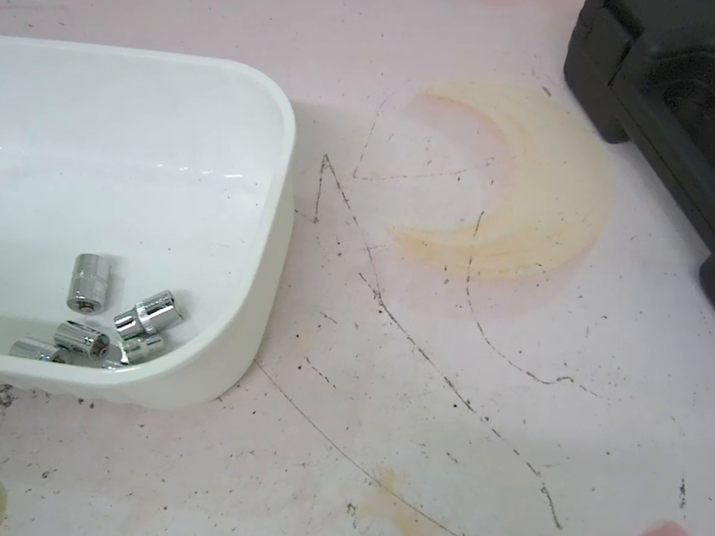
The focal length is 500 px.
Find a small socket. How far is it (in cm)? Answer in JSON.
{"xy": [87, 297], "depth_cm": 26.4}
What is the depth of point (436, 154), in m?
0.31
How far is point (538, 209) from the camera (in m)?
0.29
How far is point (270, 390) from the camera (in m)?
0.25
